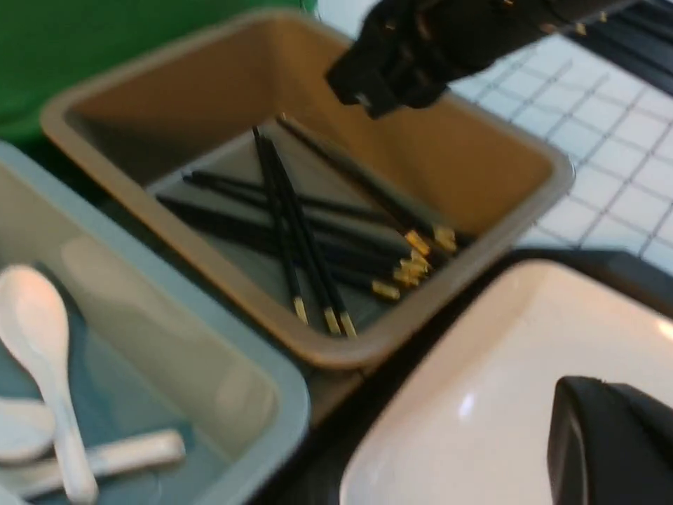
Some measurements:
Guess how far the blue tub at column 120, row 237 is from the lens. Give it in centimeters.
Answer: Somewhere near 35.2cm.
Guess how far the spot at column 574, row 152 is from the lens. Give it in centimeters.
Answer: Somewhere near 54.1cm.
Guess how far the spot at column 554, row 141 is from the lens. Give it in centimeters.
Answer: Somewhere near 55.1cm.
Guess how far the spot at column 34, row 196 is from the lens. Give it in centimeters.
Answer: Somewhere near 38.2cm.
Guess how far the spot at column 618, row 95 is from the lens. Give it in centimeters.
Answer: Somewhere near 59.3cm.
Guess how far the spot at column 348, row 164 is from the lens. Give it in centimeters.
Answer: Somewhere near 52.3cm.
